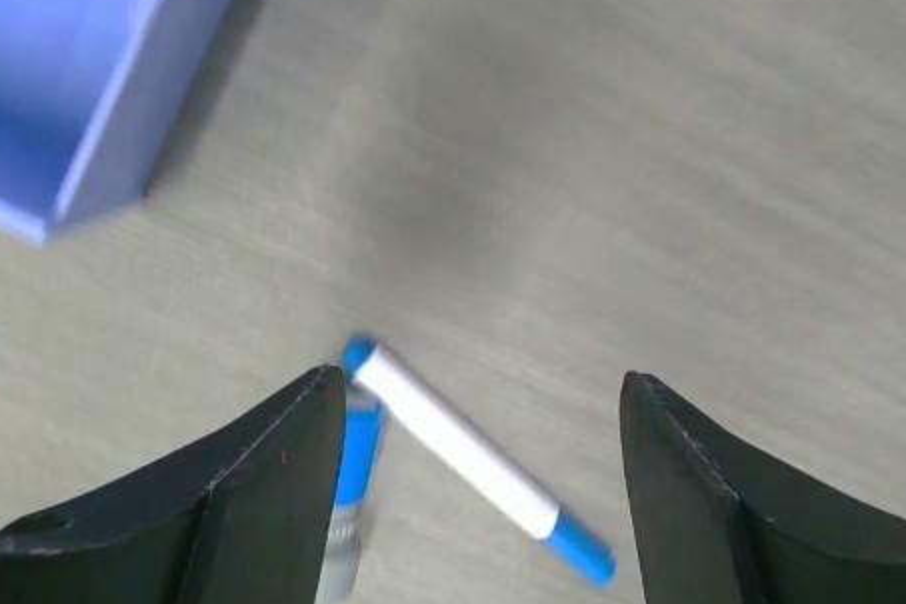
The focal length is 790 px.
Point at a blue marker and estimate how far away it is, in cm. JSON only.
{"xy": [377, 371], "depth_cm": 25.2}
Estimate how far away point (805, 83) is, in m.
0.26
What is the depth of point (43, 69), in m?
0.23
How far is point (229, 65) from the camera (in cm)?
23.8
